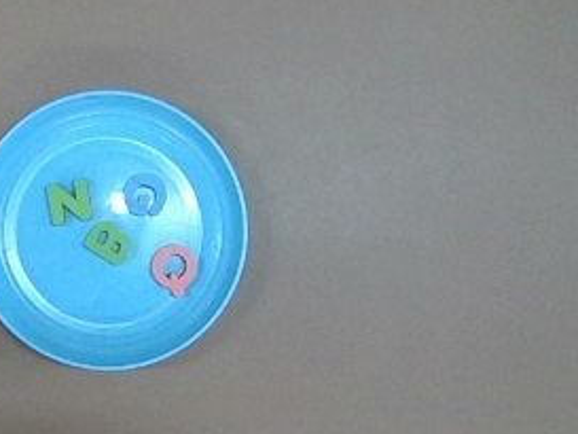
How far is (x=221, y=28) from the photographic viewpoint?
612 millimetres

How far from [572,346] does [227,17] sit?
35.4 centimetres

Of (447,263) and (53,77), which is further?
(447,263)

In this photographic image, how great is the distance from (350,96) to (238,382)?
22.6 cm

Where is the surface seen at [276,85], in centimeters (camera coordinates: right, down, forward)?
(-1.1, -9.5, 61.8)

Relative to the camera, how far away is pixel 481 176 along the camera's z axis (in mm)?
642

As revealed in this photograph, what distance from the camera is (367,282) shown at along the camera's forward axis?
625mm

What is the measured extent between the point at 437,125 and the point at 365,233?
0.095 metres

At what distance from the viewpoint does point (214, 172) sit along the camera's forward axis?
59.5cm

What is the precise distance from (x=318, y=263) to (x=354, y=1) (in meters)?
0.194

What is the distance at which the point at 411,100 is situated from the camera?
634mm

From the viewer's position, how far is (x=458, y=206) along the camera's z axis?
638 mm

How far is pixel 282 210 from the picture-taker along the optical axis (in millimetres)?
615

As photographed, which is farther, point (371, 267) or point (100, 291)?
point (371, 267)

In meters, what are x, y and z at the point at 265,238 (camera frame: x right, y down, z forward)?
(-0.019, 0.016, 0.613)

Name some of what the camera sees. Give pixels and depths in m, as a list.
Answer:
- blue plate (34, 303): 0.572 m

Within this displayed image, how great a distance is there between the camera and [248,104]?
2.013 feet
